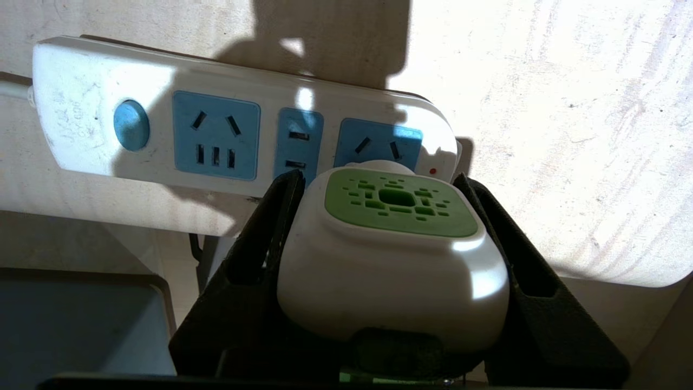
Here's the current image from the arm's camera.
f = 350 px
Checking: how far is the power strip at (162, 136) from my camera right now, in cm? Approximately 12.8 cm.
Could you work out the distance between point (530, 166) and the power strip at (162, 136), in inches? The distance is about 5.9 in.
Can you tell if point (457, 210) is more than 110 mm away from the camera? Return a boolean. false
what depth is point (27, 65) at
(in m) 0.133 m.
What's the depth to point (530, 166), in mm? It's 152 mm away.
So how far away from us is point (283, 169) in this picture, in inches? 5.2 in, roughly.
